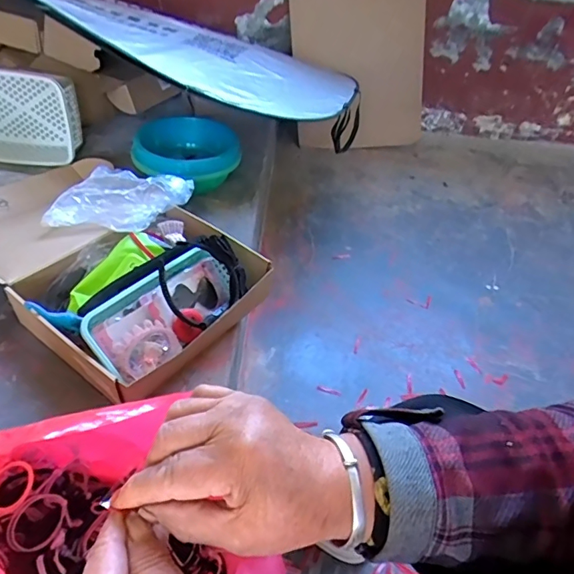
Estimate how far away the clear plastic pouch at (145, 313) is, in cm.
73.8
